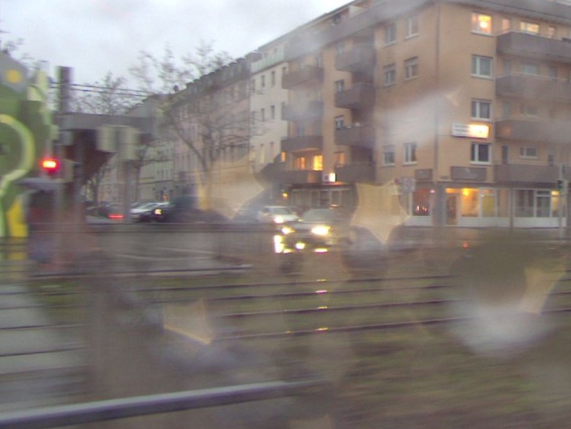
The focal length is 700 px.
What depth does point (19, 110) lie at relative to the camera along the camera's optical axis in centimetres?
3158

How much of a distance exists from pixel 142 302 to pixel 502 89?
40.1m

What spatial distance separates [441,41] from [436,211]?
10.5 metres

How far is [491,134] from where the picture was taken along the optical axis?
4519 cm

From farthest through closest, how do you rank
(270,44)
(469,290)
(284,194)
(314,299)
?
(270,44)
(284,194)
(469,290)
(314,299)

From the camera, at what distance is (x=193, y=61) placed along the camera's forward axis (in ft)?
127

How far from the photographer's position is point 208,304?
32.1ft

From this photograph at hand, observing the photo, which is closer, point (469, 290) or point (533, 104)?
point (469, 290)

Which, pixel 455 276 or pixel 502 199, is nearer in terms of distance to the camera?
pixel 455 276

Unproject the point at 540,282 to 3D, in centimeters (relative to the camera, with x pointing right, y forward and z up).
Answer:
(453, 1202, -116)

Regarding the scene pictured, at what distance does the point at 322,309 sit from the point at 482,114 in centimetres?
3850

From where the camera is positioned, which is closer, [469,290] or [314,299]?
[314,299]

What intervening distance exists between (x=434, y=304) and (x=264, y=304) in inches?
93.5

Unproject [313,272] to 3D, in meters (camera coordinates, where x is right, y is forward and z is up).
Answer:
(0.60, 14.26, -1.10)

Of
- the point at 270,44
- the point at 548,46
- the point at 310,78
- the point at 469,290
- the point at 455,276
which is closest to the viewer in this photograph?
the point at 469,290

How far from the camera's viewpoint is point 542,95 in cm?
4700

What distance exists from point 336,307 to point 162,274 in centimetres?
453

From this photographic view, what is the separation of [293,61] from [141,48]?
27825mm

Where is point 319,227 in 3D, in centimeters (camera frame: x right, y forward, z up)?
(133, 2682, -49)

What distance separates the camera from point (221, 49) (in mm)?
36770

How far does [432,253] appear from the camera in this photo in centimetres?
1819

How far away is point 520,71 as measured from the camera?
4391 cm

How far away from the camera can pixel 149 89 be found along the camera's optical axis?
41.8m
